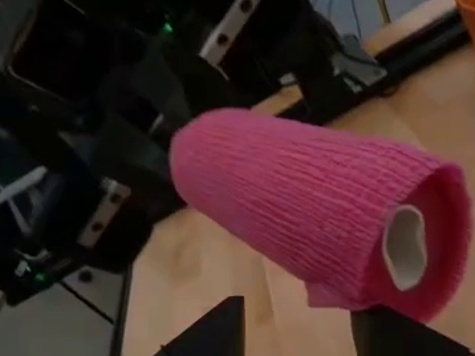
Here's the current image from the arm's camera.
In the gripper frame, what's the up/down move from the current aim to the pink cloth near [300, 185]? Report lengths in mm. up by 32 millimetres
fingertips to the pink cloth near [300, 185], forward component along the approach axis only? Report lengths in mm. about 5 millimetres
